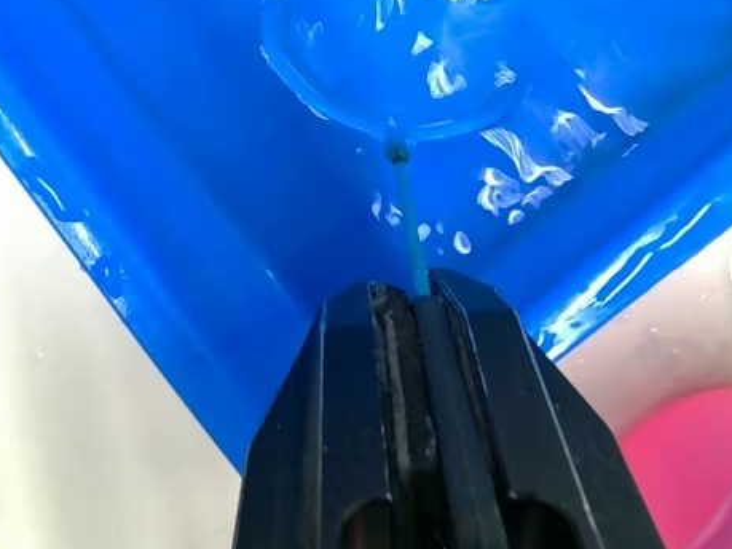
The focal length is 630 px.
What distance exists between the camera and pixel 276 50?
15.9 centimetres

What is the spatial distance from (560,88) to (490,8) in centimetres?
2.9

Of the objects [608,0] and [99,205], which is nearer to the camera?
[99,205]

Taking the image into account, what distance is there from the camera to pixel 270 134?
0.16 metres

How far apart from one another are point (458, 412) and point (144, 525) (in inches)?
6.63

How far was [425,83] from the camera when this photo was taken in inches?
6.15

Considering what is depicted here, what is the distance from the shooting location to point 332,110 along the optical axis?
0.515 ft

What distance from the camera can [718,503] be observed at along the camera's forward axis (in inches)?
5.07

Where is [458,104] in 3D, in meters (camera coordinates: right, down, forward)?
(0.024, -0.043, 0.157)

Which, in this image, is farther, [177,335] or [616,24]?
[616,24]

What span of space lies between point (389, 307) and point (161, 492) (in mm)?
149

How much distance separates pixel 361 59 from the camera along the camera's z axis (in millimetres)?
156

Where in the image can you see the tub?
(112, 147)

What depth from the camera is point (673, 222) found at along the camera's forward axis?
13.0cm

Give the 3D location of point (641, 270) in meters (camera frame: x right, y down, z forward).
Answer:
(0.057, -0.001, 0.128)

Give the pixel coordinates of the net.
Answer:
(393, 69)

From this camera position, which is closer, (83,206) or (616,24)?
(83,206)

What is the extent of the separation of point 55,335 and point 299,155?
3.98 inches

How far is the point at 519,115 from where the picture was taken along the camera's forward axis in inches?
6.13
